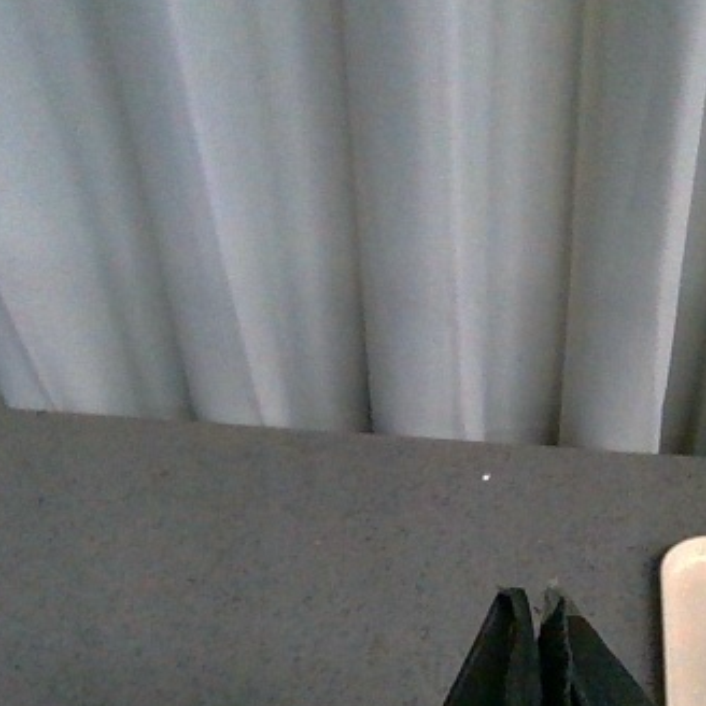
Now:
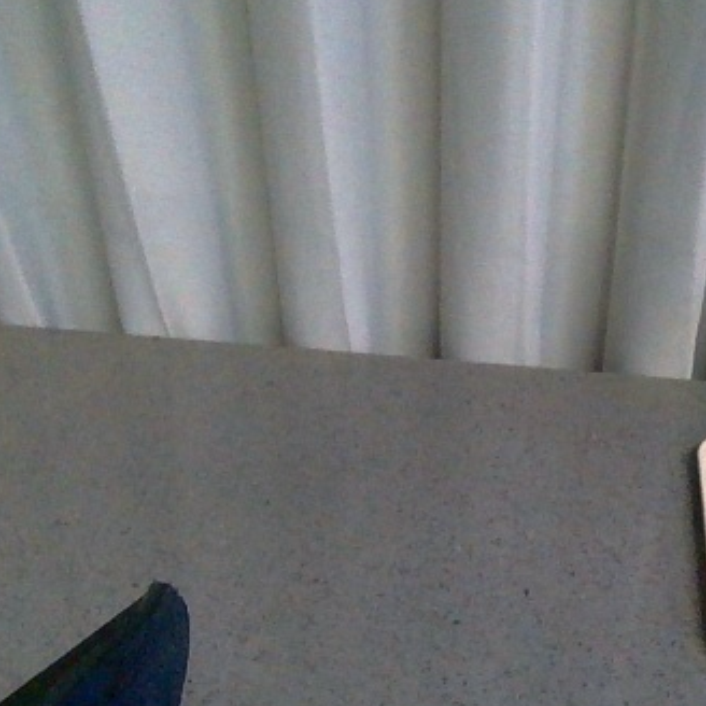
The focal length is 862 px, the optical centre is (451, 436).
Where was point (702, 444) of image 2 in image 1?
[668, 553]
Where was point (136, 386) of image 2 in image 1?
[8, 480]
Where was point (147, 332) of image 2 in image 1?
[31, 406]
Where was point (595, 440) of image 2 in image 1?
[541, 544]
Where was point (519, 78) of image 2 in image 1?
[437, 115]
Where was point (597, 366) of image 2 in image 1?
[551, 439]
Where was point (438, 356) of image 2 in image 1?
[367, 429]
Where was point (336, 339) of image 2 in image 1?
[246, 411]
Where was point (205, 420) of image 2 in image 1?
[80, 528]
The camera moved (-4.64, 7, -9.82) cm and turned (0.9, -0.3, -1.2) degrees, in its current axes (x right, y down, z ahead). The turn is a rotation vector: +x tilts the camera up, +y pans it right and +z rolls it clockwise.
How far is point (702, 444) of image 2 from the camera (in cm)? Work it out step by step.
In image 1: (668, 553)
Lens distortion: small
Corrected for the turn = (668, 553) rotated by (-0.9, 0.3, 1.2) degrees = (671, 572)
Shift in y = 572 - 444 = 128 px
Pixels from centre = 572 - 436 = 136 px
Depth = (focal length × move down - pixels from centre × move ahead) / shift = (862 × 7 - 136 × (-9.82)) / 128 = (6034 - (-1335.52)) / 128 = 7369.52 / 128 = 57.6 cm
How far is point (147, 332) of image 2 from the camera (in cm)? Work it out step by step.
In image 1: (31, 406)
Lens distortion: small
Corrected for the turn = (31, 406) rotated by (-0.9, 0.3, 1.2) degrees = (37, 411)
Shift in x = 37 - 147 = -110 px
Pixels from centre = 37 - 451 = -414 px
Depth = (focal length × move right - pixels from centre × move ahead) / shift = (862 × (-4.64) - (-414) × (-9.82)) / (-110) = (-3999.68 - 4065.48) / (-110) = -8065.16 / (-110) = 73.3 cm
